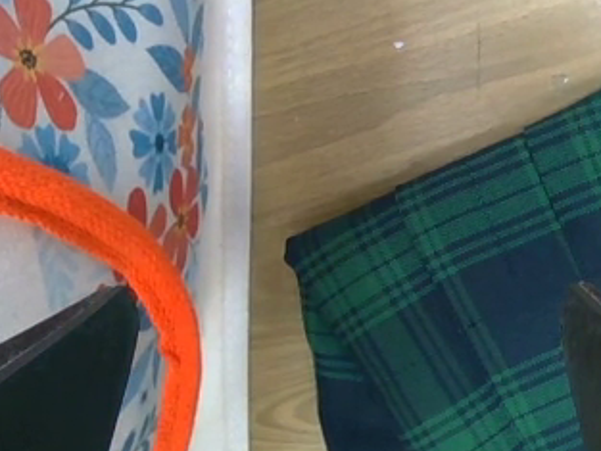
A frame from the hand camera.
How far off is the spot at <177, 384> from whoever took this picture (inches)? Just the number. 9.8
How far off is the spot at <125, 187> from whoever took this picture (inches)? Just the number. 9.1
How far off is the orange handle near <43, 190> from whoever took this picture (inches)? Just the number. 7.0
